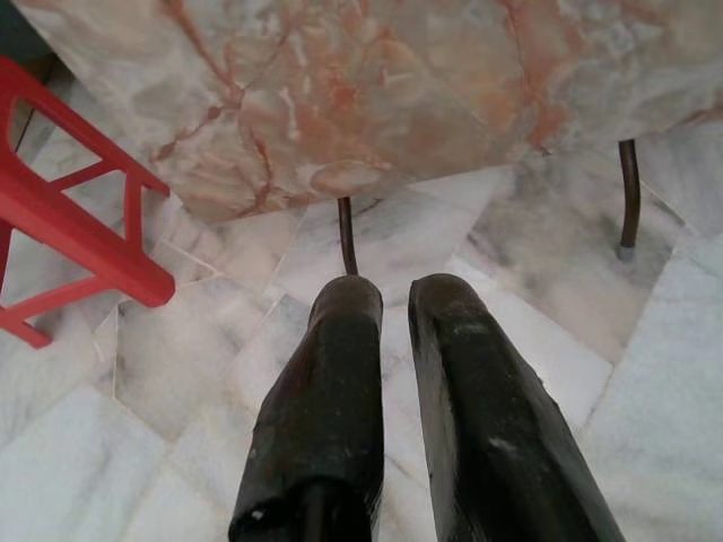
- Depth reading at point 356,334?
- 7.0 centimetres
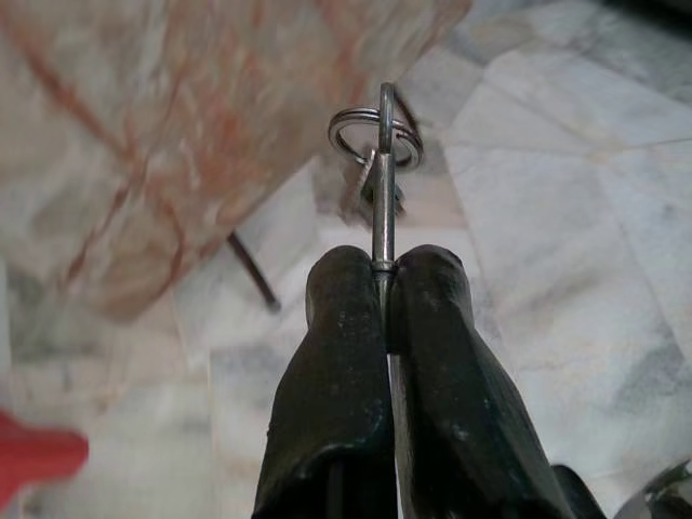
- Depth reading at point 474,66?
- 114.7 centimetres
